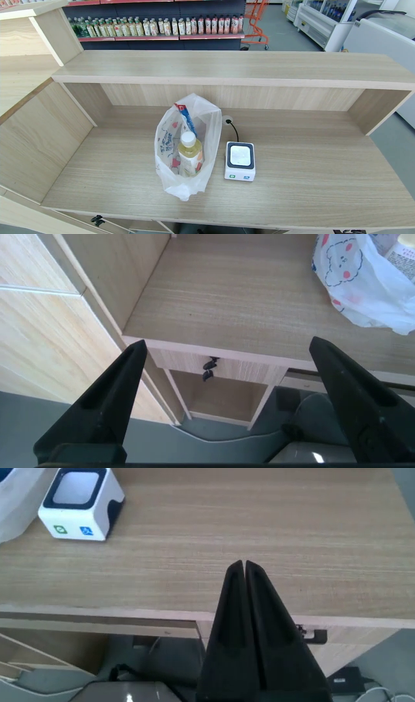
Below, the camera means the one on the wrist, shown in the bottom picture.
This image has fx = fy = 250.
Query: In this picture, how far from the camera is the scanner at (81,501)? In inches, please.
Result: 15.3 in
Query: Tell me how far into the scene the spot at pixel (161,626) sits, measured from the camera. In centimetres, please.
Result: 41.8 cm
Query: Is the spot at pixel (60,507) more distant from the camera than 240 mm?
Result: yes
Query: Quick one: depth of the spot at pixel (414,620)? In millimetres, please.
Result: 312 mm
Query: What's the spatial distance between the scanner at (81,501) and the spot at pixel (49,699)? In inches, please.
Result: 33.9 in
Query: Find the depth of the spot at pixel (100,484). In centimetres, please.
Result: 39.4 cm
